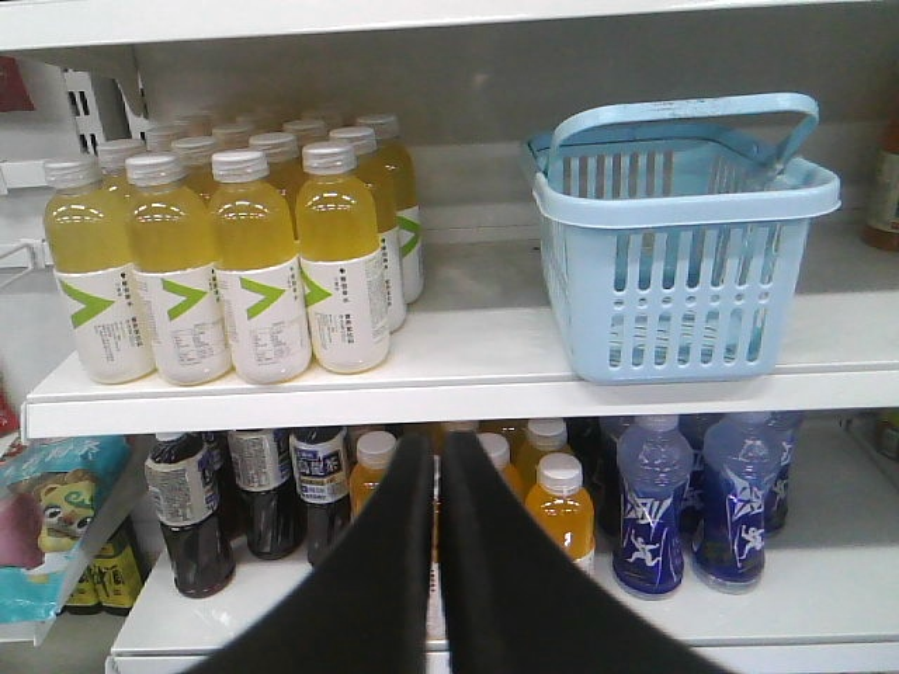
Where does the basket handle at [756, 104] sit laterally compared with the fingertips (inches)? Round it. Don't use digits. Answer: right by eight inches
How far in front of the tool tip does the basket handle at [756, 104] sit along the gripper's pointing direction, ignoring sideways offset (inches)? Round it. Don't use digits. Answer: fourteen inches
up or down in the cam view to aim at the basket handle at [756, 104] Answer: up
